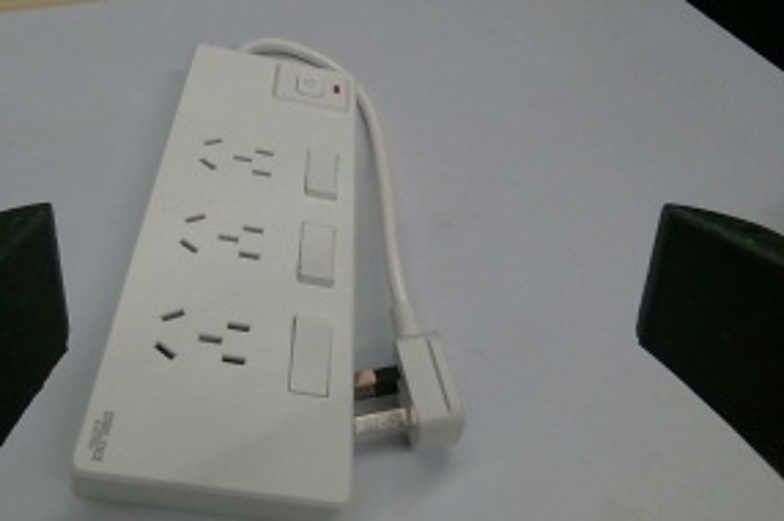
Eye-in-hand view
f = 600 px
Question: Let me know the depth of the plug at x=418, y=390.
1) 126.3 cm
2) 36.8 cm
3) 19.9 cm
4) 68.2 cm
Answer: 3) 19.9 cm

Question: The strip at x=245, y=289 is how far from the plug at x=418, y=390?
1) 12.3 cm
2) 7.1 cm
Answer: 2) 7.1 cm

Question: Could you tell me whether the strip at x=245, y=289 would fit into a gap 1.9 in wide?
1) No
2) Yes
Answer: 1) No

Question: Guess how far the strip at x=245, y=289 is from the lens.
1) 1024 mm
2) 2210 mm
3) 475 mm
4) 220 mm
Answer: 4) 220 mm

